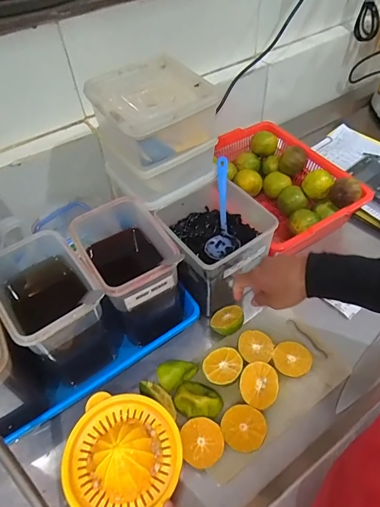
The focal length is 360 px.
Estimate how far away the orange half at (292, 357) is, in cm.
51.3
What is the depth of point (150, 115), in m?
0.465
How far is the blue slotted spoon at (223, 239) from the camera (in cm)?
56.3
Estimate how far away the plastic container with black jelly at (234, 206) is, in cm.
56.3
